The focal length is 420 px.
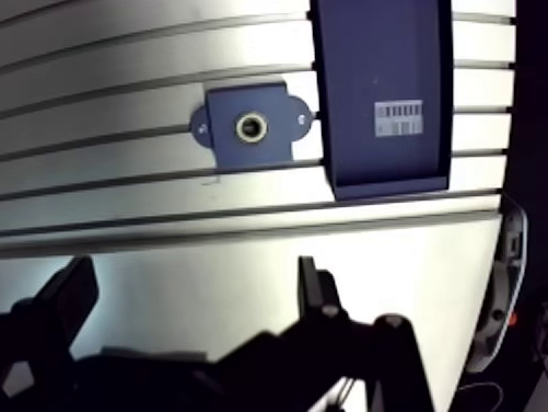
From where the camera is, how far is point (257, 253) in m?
0.471

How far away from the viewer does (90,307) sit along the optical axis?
15.9 centimetres

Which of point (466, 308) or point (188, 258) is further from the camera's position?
point (466, 308)

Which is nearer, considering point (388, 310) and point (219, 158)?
point (219, 158)

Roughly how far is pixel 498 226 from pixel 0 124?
59.7cm

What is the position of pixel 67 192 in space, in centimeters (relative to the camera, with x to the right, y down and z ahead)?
(-23.7, -1.7, 44.0)

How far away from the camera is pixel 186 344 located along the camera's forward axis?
0.534m

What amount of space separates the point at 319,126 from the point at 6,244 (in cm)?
42.2

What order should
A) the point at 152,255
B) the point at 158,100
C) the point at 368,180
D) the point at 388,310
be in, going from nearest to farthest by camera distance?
the point at 158,100, the point at 368,180, the point at 152,255, the point at 388,310

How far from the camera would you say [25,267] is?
0.465m

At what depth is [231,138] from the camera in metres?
0.391

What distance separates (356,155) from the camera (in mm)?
421

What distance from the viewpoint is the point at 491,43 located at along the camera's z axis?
0.371 meters

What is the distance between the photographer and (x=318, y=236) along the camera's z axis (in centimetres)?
46.0

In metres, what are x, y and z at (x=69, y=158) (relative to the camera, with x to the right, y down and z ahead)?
(-0.224, -0.053, 0.420)

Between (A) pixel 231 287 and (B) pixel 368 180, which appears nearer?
(B) pixel 368 180

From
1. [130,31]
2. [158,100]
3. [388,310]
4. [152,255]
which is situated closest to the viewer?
[130,31]

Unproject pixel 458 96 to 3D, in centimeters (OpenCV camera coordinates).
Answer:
(19.3, -11.5, 39.9)

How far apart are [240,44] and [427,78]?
186 millimetres

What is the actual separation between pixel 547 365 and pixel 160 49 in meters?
2.161

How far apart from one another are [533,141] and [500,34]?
130.4cm

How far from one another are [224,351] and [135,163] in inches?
10.92

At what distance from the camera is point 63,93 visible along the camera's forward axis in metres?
0.387
